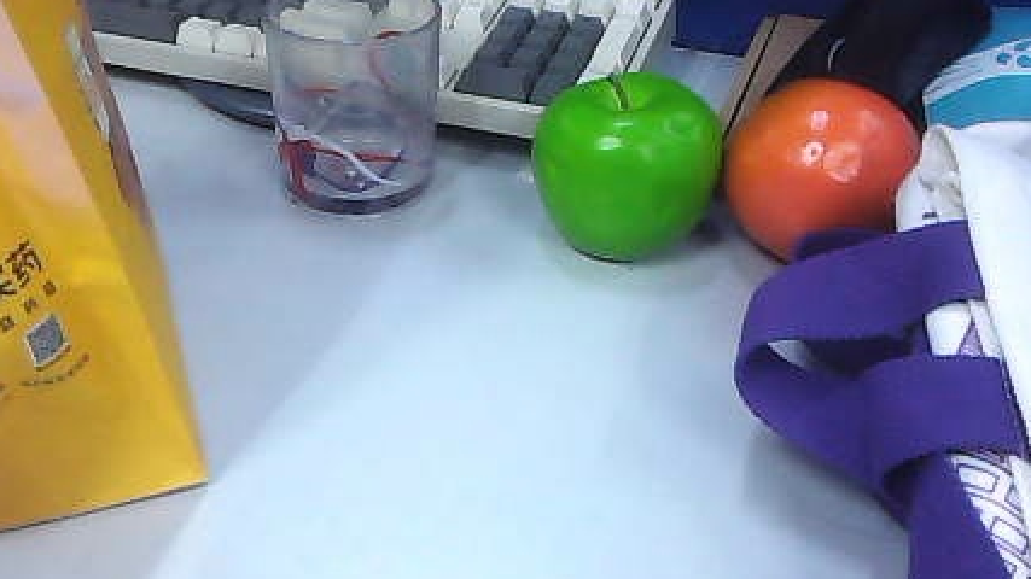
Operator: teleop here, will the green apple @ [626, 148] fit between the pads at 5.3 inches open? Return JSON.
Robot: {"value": true}
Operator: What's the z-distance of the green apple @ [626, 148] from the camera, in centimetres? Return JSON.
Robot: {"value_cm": 44.5}
